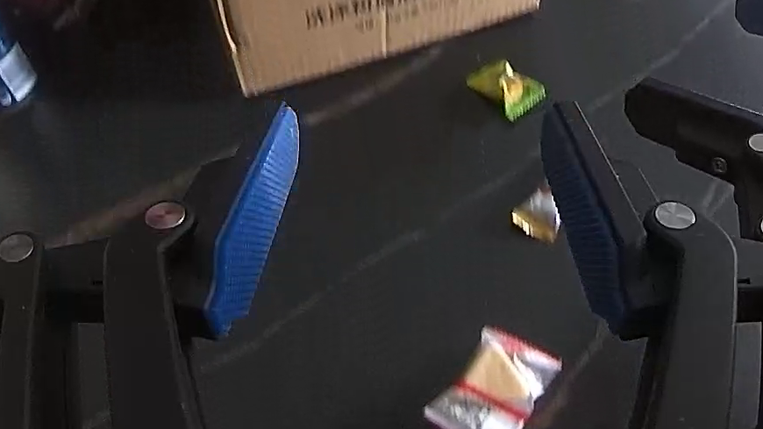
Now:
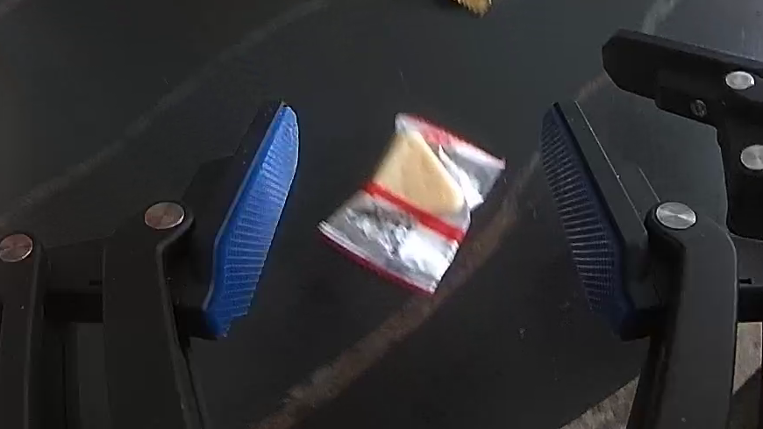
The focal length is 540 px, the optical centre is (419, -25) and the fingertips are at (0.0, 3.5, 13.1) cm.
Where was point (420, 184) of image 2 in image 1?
[499, 382]
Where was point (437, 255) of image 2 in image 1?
out of view
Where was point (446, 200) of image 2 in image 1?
[517, 393]
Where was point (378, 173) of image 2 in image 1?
[467, 374]
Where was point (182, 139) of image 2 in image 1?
[311, 342]
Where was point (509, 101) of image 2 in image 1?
[569, 309]
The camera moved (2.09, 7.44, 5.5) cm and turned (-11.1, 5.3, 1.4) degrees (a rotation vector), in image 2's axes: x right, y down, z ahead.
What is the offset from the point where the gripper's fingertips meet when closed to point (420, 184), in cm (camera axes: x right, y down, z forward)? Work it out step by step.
Same point in image 1: (499, 382)
Lens distortion: too large to triangulate
Depth ≈ 17.6 cm
Right of the camera ≈ 0.1 cm
Down from the camera ≈ 7.2 cm
From the fingertips = (right, down, depth) - fingertips = (0.1, 7.2, 17.6) - (0.0, 3.5, 13.1) = (0.1, 3.7, 4.5) cm
Between the fingers? no
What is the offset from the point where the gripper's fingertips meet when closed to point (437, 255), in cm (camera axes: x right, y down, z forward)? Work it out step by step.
Same point in image 1: out of view, so can't triangulate
Depth ≈ 16.1 cm
Right of the camera ≈ 0.6 cm
Down from the camera ≈ 9.2 cm
From the fingertips = (right, down, depth) - fingertips = (0.6, 9.2, 16.1) - (0.0, 3.5, 13.1) = (0.6, 5.7, 3.0) cm
Between the fingers? no
